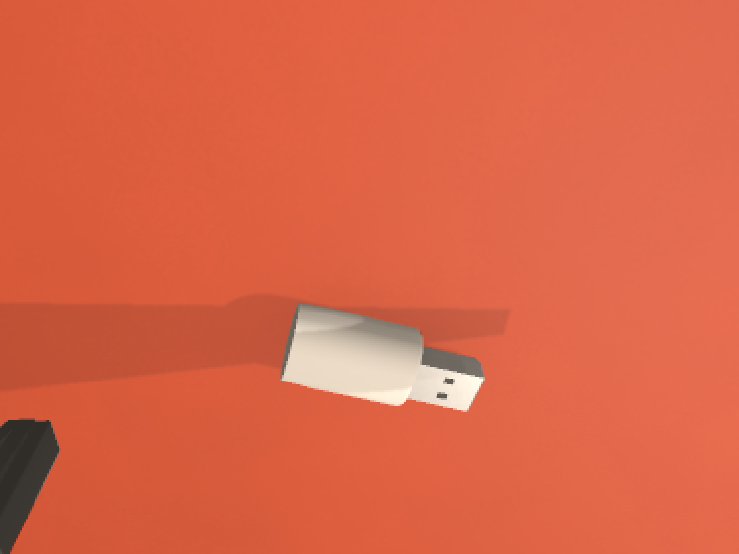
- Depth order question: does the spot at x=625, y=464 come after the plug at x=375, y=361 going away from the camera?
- yes
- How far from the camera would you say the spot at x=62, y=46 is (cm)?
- It's 9.4 cm away.
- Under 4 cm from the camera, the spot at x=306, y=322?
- no
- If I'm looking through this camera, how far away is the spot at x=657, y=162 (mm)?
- 106 mm, roughly.
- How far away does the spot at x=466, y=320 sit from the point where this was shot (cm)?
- It's roughly 12.0 cm from the lens.
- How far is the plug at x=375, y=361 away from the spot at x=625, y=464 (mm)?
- roughly 66 mm
